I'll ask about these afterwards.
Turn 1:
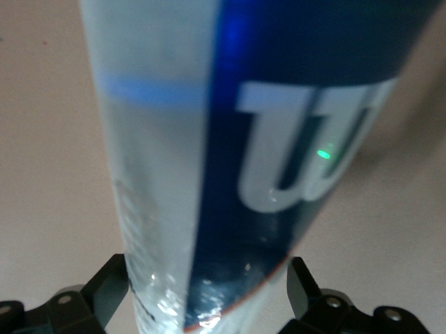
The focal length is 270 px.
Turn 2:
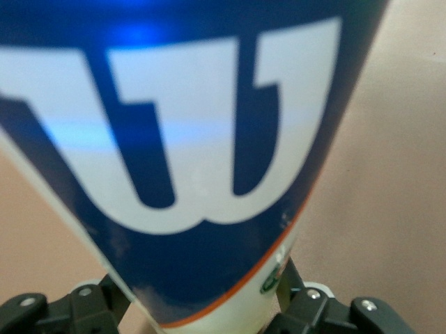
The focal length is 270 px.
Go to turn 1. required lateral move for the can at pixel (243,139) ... right
